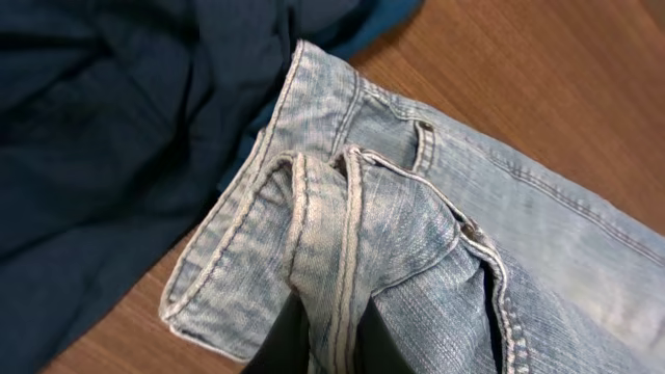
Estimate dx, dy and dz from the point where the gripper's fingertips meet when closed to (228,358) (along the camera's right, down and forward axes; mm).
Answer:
(-50, 50, 68)

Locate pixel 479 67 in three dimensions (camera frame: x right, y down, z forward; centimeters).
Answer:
(10.5, -8.7, 24.0)

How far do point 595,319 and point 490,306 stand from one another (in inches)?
5.61

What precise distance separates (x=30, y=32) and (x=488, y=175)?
0.24m

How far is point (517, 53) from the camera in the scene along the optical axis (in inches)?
10.02

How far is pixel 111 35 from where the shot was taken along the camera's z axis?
0.429ft

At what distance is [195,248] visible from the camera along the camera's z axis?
0.523 feet

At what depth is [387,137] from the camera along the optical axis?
199 millimetres

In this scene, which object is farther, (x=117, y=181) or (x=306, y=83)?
(x=306, y=83)

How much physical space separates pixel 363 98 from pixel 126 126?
0.12m

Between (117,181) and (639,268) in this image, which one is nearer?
(117,181)

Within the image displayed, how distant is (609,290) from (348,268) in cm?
25.8

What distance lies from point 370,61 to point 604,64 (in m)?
0.22

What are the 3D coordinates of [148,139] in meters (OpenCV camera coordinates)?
(-0.074, -0.019, 0.134)

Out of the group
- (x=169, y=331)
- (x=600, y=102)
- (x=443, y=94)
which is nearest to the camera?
(x=169, y=331)

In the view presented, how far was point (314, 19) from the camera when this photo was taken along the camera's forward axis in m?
0.16

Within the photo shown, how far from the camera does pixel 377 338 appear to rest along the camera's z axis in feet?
0.22

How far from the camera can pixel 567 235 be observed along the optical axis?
0.24m

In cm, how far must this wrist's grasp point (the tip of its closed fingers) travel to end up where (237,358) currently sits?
8.7

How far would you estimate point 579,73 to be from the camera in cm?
27.4

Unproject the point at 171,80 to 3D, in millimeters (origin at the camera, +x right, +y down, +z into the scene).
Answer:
(-66, -44, 138)

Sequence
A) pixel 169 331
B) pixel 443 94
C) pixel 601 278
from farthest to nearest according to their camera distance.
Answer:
pixel 601 278
pixel 443 94
pixel 169 331

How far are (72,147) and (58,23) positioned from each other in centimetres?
4.6

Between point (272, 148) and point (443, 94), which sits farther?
point (443, 94)

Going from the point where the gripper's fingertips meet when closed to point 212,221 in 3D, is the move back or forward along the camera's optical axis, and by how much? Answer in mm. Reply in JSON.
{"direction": "forward", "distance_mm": 63}

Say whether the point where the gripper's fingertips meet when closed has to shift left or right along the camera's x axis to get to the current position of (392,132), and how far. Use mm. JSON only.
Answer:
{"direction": "right", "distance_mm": 36}

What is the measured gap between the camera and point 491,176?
0.737ft
